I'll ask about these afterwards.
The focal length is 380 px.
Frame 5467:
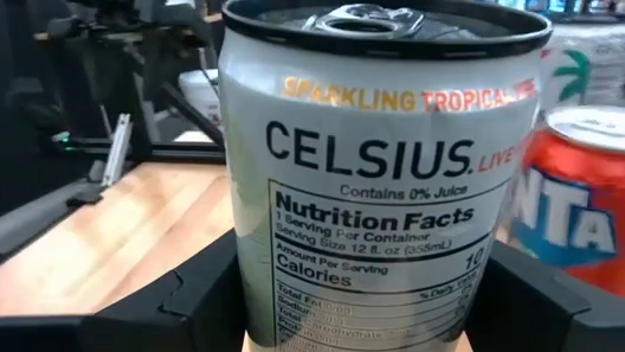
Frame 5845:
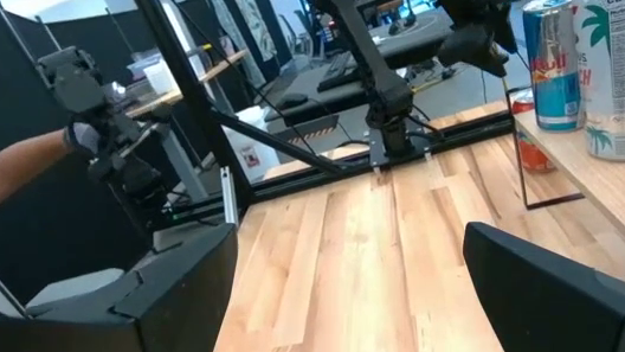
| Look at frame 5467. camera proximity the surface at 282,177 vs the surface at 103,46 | The surface at 282,177. |
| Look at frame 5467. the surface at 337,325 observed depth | 7 cm. |
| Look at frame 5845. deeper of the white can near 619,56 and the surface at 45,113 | The surface at 45,113. |
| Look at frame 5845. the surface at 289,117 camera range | 127 cm. |
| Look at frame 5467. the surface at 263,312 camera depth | 8 cm. |
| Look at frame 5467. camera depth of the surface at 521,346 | 7 cm. |
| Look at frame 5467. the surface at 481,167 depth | 6 cm. |
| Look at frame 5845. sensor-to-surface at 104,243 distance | 247 cm. |
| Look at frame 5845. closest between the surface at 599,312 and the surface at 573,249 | The surface at 599,312. |
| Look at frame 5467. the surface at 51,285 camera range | 51 cm. |
